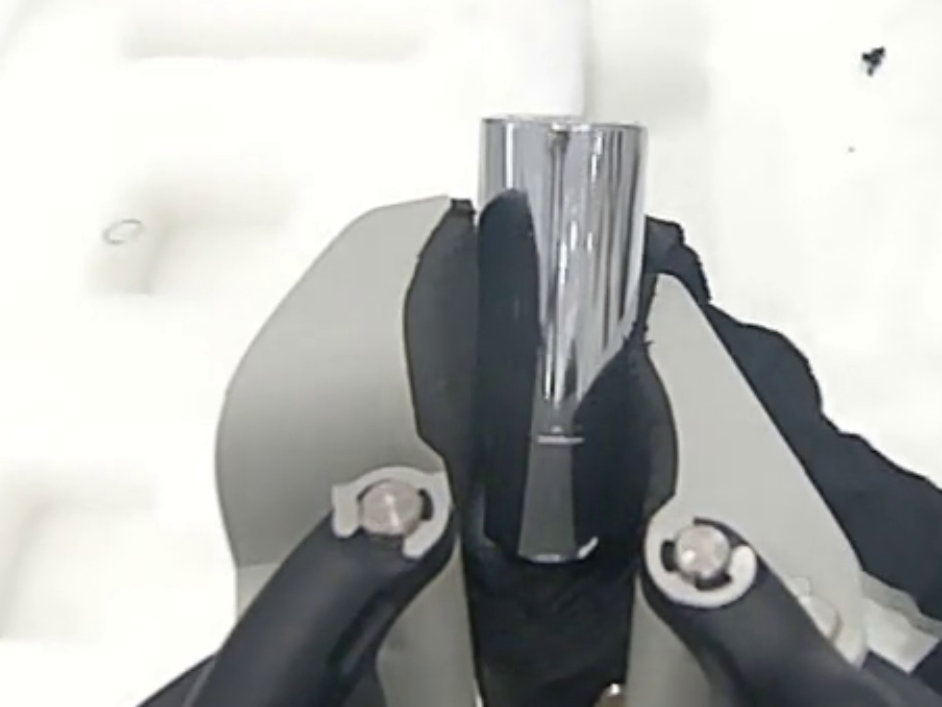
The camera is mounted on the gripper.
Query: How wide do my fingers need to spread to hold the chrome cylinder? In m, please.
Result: roughly 0.016 meters
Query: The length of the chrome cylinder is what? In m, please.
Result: roughly 0.049 meters
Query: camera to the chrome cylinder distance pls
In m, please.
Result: roughly 0.106 meters
